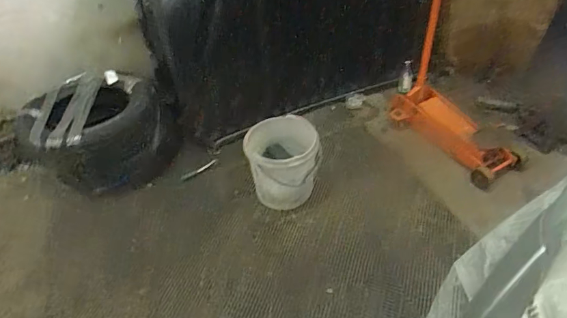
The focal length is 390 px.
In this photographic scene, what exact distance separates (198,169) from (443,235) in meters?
1.141

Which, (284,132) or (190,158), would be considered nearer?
(284,132)

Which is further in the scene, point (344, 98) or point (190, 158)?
point (344, 98)

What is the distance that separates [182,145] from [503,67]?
5.671 ft

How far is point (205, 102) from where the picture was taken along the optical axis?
1.988 metres

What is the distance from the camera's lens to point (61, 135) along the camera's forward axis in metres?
1.615

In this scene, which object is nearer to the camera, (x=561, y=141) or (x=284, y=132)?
(x=284, y=132)

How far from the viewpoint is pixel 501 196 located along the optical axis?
2064mm

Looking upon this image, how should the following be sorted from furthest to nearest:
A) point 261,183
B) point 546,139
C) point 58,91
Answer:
1. point 546,139
2. point 58,91
3. point 261,183

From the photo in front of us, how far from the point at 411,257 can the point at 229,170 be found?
0.893 metres

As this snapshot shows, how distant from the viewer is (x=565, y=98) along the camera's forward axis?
1.919 m

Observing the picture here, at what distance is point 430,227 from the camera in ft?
5.345

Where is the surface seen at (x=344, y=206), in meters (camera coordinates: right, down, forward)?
(0.271, 0.210, 1.730)

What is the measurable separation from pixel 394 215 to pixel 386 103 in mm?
680

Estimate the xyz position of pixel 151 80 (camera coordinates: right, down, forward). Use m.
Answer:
(-0.653, -0.389, 1.943)

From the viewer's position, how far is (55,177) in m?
1.881

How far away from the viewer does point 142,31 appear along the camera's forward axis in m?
1.858

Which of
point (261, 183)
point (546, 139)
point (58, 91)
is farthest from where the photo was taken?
point (546, 139)

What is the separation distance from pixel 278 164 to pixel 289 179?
0.084 metres

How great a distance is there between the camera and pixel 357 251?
1667 mm

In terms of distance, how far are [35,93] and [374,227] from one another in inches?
68.59

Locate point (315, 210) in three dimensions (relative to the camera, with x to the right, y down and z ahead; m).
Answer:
(0.141, 0.229, 1.732)

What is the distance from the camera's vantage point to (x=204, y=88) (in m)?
1.962
